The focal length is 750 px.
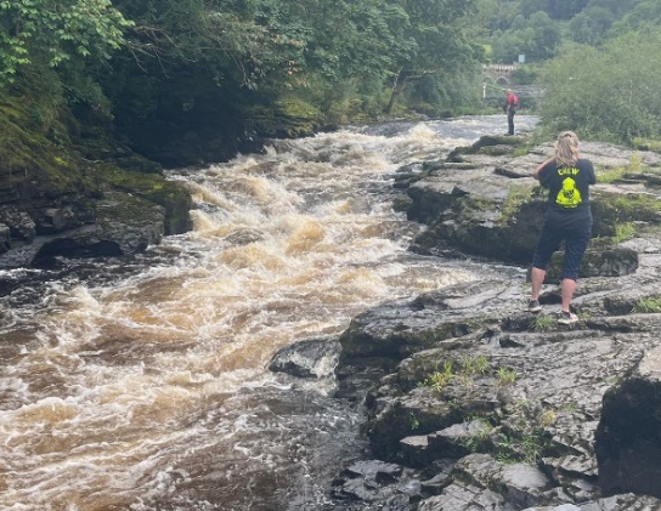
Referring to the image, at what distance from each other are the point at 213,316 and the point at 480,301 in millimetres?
3729

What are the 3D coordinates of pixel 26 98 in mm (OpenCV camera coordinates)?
(-6358, -3279, 15318)

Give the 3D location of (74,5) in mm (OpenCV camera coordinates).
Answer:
(-4700, -4595, 13298)

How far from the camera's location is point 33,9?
12.8 metres

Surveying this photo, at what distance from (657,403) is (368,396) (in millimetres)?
3223

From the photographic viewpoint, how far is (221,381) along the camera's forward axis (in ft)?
28.5

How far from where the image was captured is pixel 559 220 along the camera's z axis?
29.6 ft

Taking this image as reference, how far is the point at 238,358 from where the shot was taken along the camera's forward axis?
932 centimetres

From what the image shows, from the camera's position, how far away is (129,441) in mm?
7341

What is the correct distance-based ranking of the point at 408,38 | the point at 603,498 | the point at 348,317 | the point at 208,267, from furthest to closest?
1. the point at 408,38
2. the point at 208,267
3. the point at 348,317
4. the point at 603,498

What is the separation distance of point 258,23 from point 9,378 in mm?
12292

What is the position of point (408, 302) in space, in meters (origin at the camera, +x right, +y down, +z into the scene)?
(1.08, 0.63, 10.38)

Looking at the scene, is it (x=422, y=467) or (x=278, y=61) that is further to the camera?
(x=278, y=61)

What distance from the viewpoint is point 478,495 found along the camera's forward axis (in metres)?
5.78

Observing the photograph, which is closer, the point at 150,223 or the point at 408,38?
the point at 150,223

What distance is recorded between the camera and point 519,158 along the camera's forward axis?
19.3 m

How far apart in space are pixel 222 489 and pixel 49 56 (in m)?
11.6

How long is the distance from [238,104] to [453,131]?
1359cm

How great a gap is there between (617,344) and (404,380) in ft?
7.20

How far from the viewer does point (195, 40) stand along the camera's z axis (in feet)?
58.0

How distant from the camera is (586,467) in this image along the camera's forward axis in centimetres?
591

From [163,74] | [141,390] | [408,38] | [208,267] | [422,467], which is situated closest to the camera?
[422,467]

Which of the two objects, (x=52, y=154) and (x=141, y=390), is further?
(x=52, y=154)
